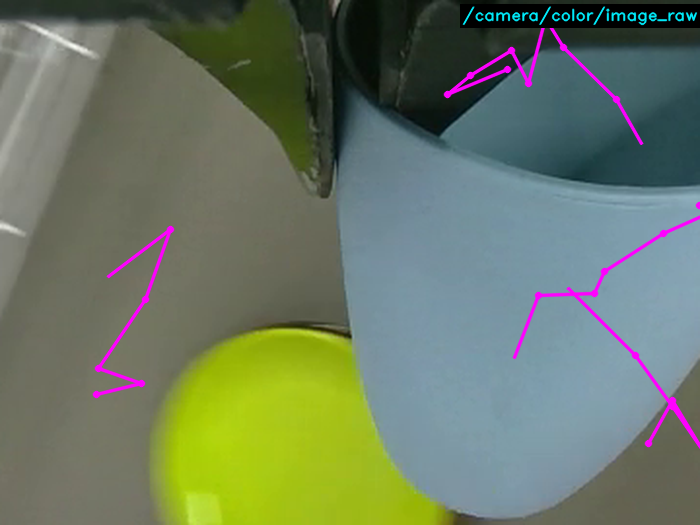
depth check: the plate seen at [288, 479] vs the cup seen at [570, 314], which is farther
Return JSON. {"estimate": "plate"}
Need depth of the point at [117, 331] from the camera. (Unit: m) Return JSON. {"estimate_m": 0.437}
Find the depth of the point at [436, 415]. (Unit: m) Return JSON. {"estimate_m": 0.139}
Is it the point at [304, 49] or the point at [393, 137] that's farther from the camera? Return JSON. {"estimate": "point at [393, 137]"}
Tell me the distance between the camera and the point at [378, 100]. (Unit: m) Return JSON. {"estimate_m": 0.099}
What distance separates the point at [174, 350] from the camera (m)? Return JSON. {"estimate_m": 0.429}
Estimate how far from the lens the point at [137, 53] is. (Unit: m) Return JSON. {"estimate_m": 0.430}
